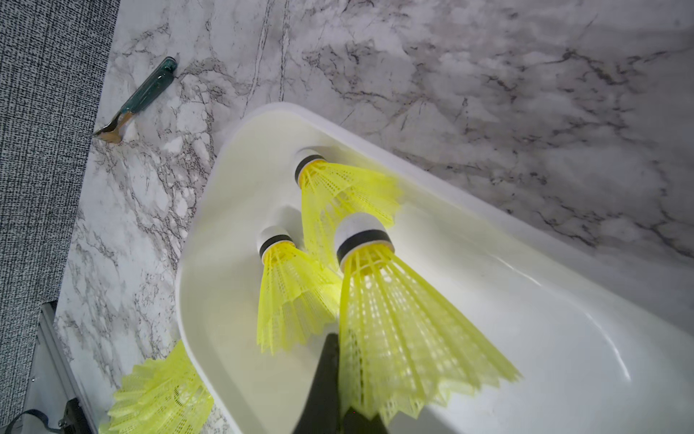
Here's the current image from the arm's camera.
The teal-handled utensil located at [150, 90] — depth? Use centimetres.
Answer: That's 30.2 centimetres.
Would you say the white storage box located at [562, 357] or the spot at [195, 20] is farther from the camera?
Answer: The spot at [195, 20] is further away.
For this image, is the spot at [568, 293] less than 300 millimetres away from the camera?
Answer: Yep.
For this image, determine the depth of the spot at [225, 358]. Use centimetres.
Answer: Somewhere near 15.7 centimetres.
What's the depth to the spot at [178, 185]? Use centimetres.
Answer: Approximately 28.5 centimetres.
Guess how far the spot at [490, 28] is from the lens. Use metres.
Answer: The spot at [490, 28] sits about 0.142 metres away.
